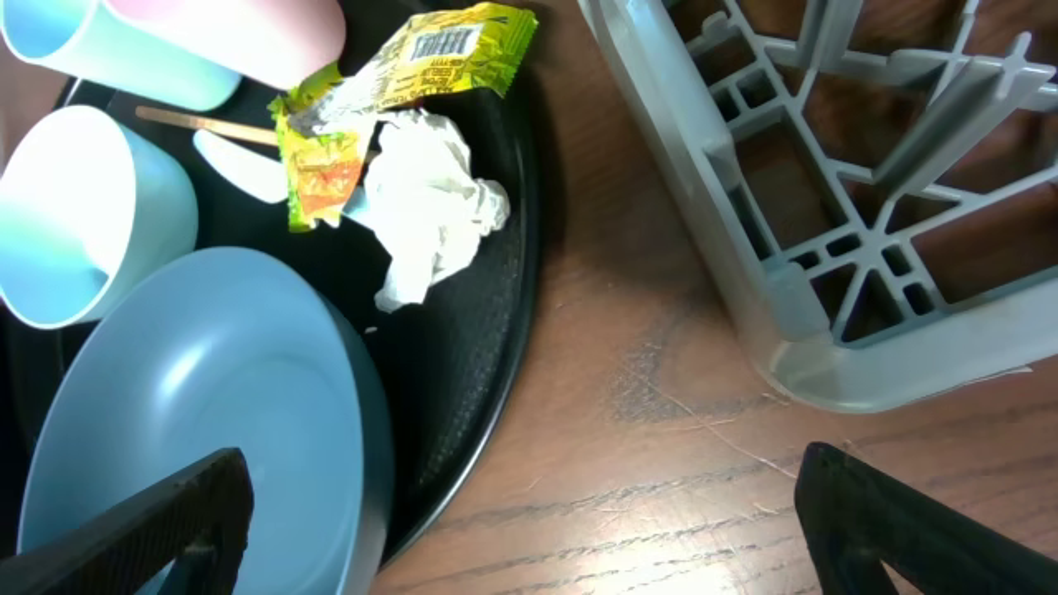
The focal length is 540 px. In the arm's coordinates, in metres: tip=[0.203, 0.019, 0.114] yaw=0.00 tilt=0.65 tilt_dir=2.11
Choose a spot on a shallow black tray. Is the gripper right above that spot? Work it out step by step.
Shallow black tray: at (447, 346)
Where the gripper would land: (640, 419)
Error right in the image ≈ -0.083 m
Error up in the image ≈ 0.029 m
Image right, in the arm's axes = (cos(yaw), sin(yaw)) = (cos(0.00), sin(0.00)) = (1.000, 0.000)
Image up, in the arm's axes = (-sin(yaw), cos(yaw)) = (0.000, 1.000)
Move = error right × image right + error up × image up = -0.083 × (1.000, 0.000) + 0.029 × (0.000, 1.000) = (-0.083, 0.029) m
New position = tip + move = (0.203, 0.019) + (-0.083, 0.029) = (0.120, 0.048) m
Distance to move = √((-0.083)² + 0.029²) = 0.088 m
Lined up (within 0.02 m)? 0.088 ≥ 0.02, so no
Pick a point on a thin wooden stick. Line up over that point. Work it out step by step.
Thin wooden stick: at (237, 131)
Where the gripper would land: (640, 419)
Error right in the image ≈ -0.215 m
Error up in the image ≈ 0.148 m
Image right, in the arm's axes = (cos(yaw), sin(yaw)) = (cos(0.00), sin(0.00)) = (1.000, 0.000)
Image up, in the arm's axes = (-sin(yaw), cos(yaw)) = (0.000, 1.000)
Move = error right × image right + error up × image up = -0.215 × (1.000, 0.000) + 0.148 × (0.000, 1.000) = (-0.215, 0.148) m
New position = tip + move = (0.203, 0.019) + (-0.215, 0.148) = (-0.012, 0.167) m
Distance to move = √((-0.215)² + 0.148²) = 0.261 m
Already lined up (within 0.02 m)? 0.261 ≥ 0.02, so no
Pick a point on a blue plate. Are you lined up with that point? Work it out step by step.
Blue plate: at (222, 364)
Where the gripper would land: (640, 419)
Error right in the image ≈ -0.213 m
Error up in the image ≈ 0.020 m
Image right, in the arm's axes = (cos(yaw), sin(yaw)) = (cos(0.00), sin(0.00)) = (1.000, 0.000)
Image up, in the arm's axes = (-sin(yaw), cos(yaw)) = (0.000, 1.000)
Move = error right × image right + error up × image up = -0.213 × (1.000, 0.000) + 0.020 × (0.000, 1.000) = (-0.213, 0.020) m
New position = tip + move = (0.203, 0.019) + (-0.213, 0.020) = (-0.010, 0.039) m
Distance to move = √((-0.213)² + 0.020²) = 0.214 m
Lined up (within 0.02 m)? 0.214 ≥ 0.02, so no
